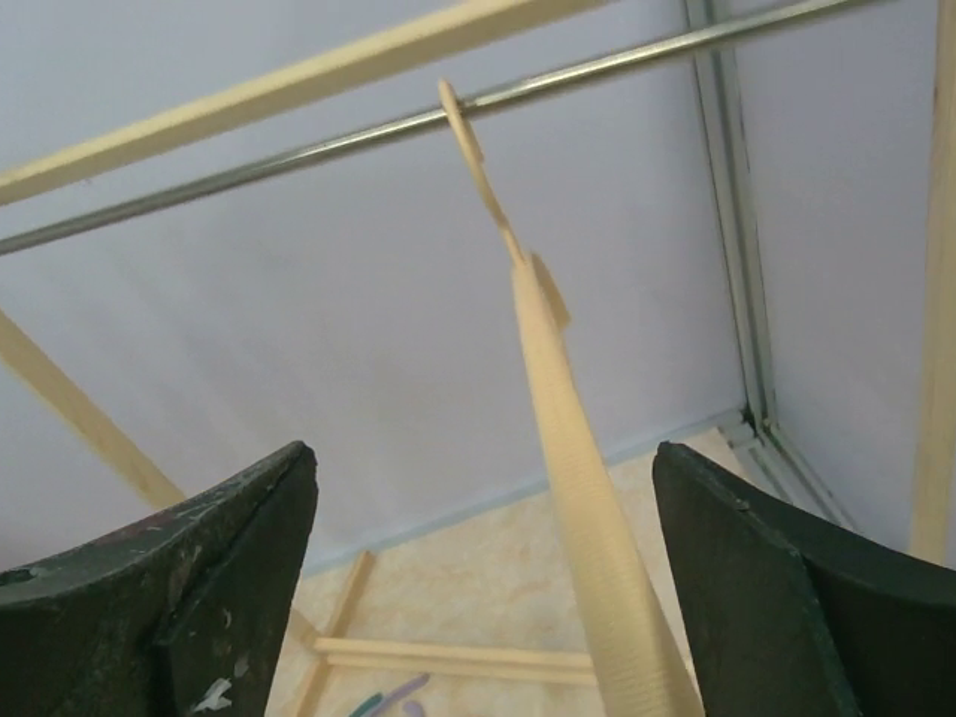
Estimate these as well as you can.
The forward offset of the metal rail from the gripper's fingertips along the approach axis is 177 mm.
